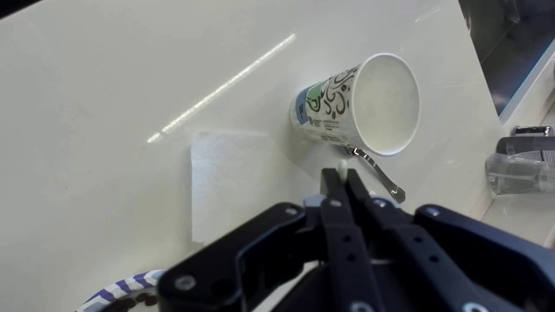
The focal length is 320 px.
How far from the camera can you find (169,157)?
0.29 meters

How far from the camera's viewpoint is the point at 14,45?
23.3cm

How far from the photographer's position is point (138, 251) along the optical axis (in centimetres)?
28.2

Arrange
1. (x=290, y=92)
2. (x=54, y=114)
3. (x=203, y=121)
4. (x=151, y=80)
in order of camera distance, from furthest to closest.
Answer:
(x=290, y=92) > (x=203, y=121) > (x=151, y=80) > (x=54, y=114)

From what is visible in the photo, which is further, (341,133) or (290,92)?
(290,92)

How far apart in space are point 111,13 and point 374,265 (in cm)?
28.2

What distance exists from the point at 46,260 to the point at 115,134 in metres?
0.11

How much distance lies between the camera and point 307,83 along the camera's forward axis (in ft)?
1.20

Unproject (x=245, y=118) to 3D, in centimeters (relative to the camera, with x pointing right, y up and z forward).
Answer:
(-3.6, 4.0, 32.7)

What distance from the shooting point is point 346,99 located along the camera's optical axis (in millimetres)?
260

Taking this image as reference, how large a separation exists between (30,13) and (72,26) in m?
0.03

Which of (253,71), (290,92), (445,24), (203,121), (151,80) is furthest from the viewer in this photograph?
(445,24)

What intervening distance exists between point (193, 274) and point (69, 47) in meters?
0.24

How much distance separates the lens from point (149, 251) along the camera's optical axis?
11.31 inches

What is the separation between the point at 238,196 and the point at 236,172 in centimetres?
2.5

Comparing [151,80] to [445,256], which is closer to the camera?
[445,256]

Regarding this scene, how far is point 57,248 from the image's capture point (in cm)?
25.2

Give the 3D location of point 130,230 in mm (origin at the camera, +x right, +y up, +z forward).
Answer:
(-131, -64, 278)

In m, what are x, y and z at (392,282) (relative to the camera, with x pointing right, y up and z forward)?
(0.031, -0.035, 0.088)

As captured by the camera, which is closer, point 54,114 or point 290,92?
point 54,114

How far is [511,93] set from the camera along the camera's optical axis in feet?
2.19

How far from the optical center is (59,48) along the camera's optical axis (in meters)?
0.25

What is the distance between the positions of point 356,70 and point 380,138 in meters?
0.07
